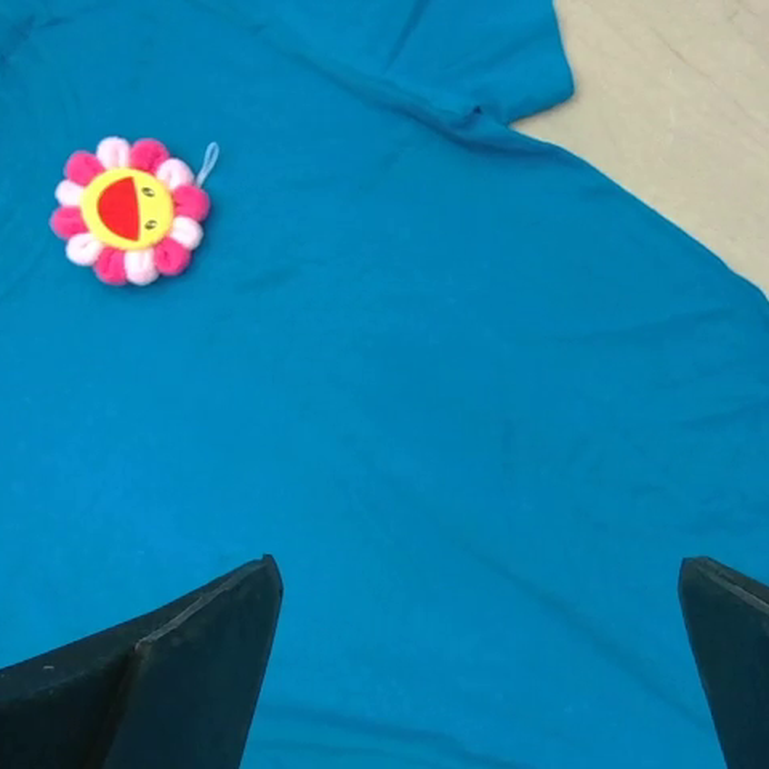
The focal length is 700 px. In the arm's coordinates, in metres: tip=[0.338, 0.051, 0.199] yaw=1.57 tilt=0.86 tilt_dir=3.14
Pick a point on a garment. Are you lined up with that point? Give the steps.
Garment: at (455, 393)
Going straight down, the gripper lands at: (478, 517)
Error right in the image ≈ -0.010 m
Error up in the image ≈ 0.060 m
Image right, in the arm's axes = (cos(yaw), sin(yaw)) = (cos(1.57), sin(1.57)) = (0.001, 1.000)
Image up, in the arm's axes = (-sin(yaw), cos(yaw)) = (-1.000, 0.001)
Move = error right × image right + error up × image up = -0.010 × (0.001, 1.000) + 0.060 × (-1.000, 0.001) = (-0.060, -0.010) m
Target = tip + move = (0.338, 0.051) + (-0.060, -0.010) = (0.278, 0.041) m
Distance to move = √((-0.060)² + (-0.010)²) = 0.061 m
Lined up (within 0.02 m)? 0.061 ≥ 0.02, so no
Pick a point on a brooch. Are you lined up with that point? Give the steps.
Brooch: at (130, 193)
Going straight down, the gripper lands at: (478, 517)
Error right in the image ≈ -0.164 m
Error up in the image ≈ 0.153 m
Image right, in the arm's axes = (cos(yaw), sin(yaw)) = (cos(1.57), sin(1.57)) = (0.001, 1.000)
Image up, in the arm's axes = (-sin(yaw), cos(yaw)) = (-1.000, 0.001)
Move = error right × image right + error up × image up = -0.164 × (0.001, 1.000) + 0.153 × (-1.000, 0.001) = (-0.153, -0.164) m
Target = tip + move = (0.338, 0.051) + (-0.153, -0.164) = (0.185, -0.113) m
Distance to move = √((-0.153)² + (-0.164)²) = 0.224 m
Lined up (within 0.02 m)? 0.224 ≥ 0.02, so no
